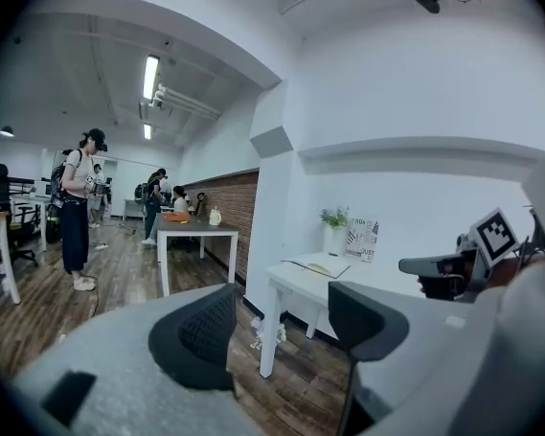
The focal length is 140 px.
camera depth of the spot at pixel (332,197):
100 centimetres
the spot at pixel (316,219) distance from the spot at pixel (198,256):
235 centimetres
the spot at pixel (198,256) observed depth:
253 centimetres
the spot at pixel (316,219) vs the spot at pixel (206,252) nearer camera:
The spot at pixel (316,219)
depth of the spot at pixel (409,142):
56 centimetres
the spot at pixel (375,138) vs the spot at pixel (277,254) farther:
The spot at pixel (277,254)
